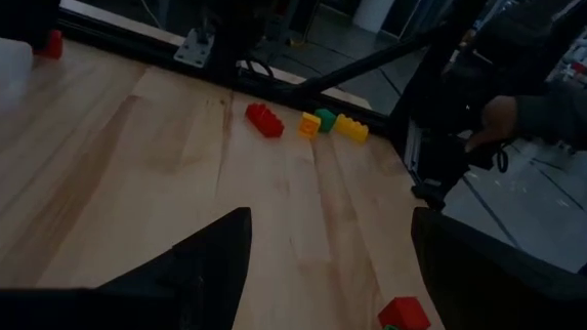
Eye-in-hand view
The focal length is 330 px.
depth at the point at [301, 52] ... 3.904 m.
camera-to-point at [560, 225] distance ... 2.807 m.
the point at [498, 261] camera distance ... 0.067 m.
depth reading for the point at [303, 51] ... 3.948 m.
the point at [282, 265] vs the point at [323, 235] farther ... The point at [323, 235].
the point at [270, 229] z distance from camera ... 0.363 m.
